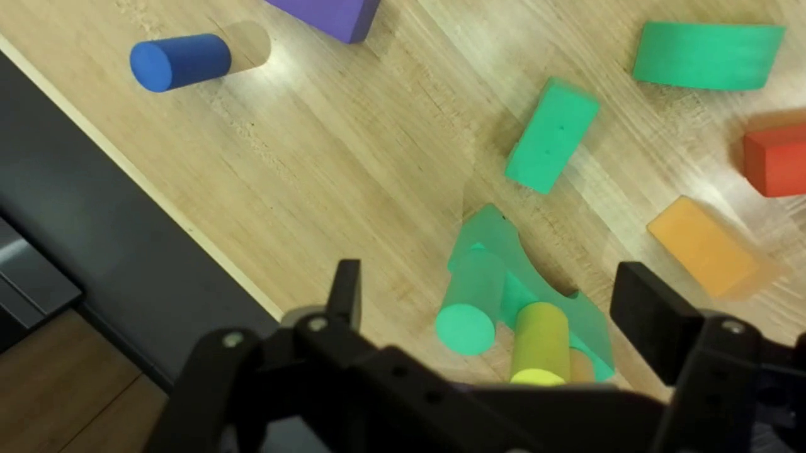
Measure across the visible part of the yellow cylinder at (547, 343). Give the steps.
True size ~ 3.7 cm
Edge pixels: (515, 341), (570, 346)
Apparent size = sqrt((570 - 515)**2 + (346 - 341)**2) = 55 px
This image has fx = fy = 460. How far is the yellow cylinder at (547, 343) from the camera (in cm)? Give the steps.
Distance = focal length * true size / apparent size = 460 * 3.7 / 55 = 30.9 cm
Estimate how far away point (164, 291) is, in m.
2.058
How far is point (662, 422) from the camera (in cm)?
7.6
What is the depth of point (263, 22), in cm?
39.6
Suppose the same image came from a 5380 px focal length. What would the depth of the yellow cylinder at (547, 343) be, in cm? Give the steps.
Distance = focal length * true size / apparent size = 5380 * 3.7 / 55 = 361.9 cm
